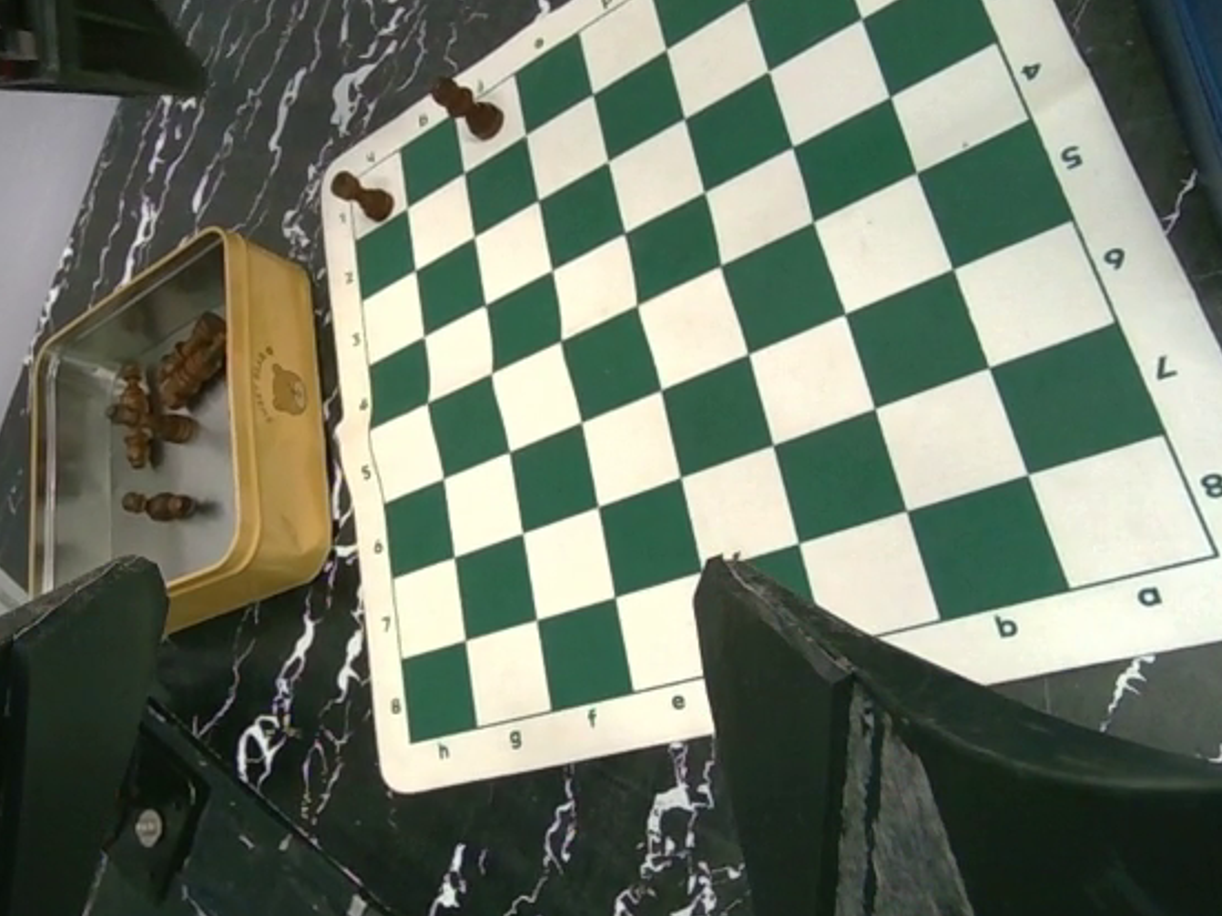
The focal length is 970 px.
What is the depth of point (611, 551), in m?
0.376
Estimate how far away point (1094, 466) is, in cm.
28.3
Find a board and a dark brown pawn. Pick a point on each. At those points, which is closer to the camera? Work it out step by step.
Board: pixel (768, 318), depth ≈ 35.6 cm
Dark brown pawn: pixel (482, 114), depth ≈ 45.6 cm
Depths: 35.6 < 45.6
Answer: board
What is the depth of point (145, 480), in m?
0.577
